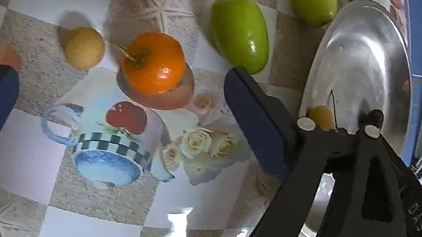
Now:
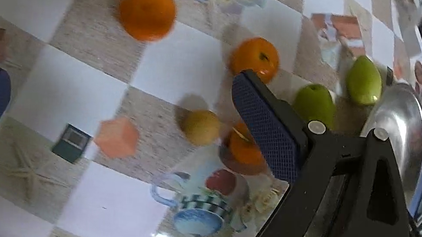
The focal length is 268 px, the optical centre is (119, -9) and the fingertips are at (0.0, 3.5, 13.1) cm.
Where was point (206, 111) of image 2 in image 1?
[87, 29]
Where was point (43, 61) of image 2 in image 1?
out of view
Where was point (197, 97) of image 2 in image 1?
[78, 14]
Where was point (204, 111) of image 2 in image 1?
[84, 28]
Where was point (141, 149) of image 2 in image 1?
[23, 77]
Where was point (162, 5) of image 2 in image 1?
out of view
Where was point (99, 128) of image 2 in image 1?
out of view
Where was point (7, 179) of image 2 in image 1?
out of view
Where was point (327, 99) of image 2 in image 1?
[253, 9]
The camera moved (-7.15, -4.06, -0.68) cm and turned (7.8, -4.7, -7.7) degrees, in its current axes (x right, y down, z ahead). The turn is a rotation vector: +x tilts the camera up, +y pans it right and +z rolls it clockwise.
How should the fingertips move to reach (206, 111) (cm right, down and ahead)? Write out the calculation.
Match in image 1: (87, 29)
Lens distortion: too large to triangulate
Depth by eye ~ 16.2 cm
Right of the camera ~ 5.9 cm
Down from the camera ~ 8.2 cm
From the fingertips = (right, down, depth) - fingertips = (5.9, 8.2, 16.2) - (0.0, 3.5, 13.1) = (5.9, 4.7, 3.1) cm
Would closing now pinch that exact spot? no
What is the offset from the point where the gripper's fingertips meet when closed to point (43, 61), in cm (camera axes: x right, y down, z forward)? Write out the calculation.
Match in image 1: out of view, so can't triangulate
Depth by eye ~ 18.3 cm
Right of the camera ~ -5.5 cm
Down from the camera ~ 5.1 cm
From the fingertips = (right, down, depth) - fingertips = (-5.5, 5.1, 18.3) - (0.0, 3.5, 13.1) = (-5.5, 1.6, 5.2) cm
Would closing now pinch that exact spot? no
